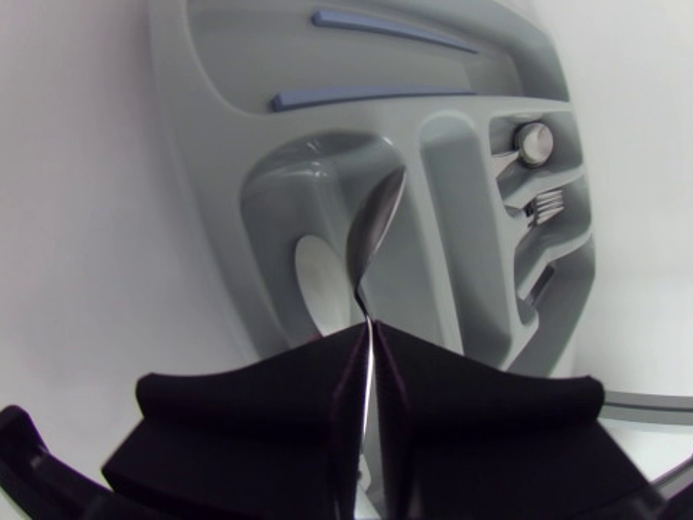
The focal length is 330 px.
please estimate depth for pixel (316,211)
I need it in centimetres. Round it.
Looks like 13 cm.
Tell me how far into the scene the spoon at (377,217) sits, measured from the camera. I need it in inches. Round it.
I'd say 4 in.
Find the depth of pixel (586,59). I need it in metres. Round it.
It's 0.39 m away.
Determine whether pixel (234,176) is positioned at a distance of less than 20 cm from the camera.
yes
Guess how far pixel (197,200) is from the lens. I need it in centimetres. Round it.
Close to 7 cm.
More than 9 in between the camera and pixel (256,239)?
no
